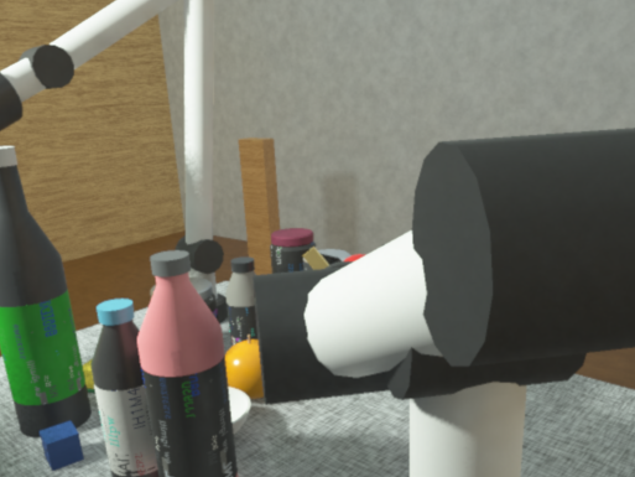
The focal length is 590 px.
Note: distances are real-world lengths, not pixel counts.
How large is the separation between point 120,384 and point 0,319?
18.0 centimetres

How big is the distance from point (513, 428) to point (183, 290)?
0.26m

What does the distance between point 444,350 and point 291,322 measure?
0.15 m

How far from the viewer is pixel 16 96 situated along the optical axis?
2.368 ft

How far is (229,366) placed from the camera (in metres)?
0.66

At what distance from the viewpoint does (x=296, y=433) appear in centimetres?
60.4

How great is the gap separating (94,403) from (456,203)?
58.3 centimetres

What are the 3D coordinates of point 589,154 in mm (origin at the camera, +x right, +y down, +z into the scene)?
(106, -32, 238)

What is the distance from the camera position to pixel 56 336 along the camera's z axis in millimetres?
604

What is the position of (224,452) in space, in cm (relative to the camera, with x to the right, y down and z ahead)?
(-7.9, 18.3, 49.1)

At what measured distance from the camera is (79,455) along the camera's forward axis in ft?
1.87

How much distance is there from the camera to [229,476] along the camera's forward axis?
49.9cm

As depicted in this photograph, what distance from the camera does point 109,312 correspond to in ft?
1.63

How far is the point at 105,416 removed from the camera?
510 millimetres

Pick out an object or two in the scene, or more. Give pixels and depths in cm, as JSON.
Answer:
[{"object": "bottle", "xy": [30, 306], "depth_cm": 58.4}, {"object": "cube", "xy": [61, 445], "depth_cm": 55.7}]
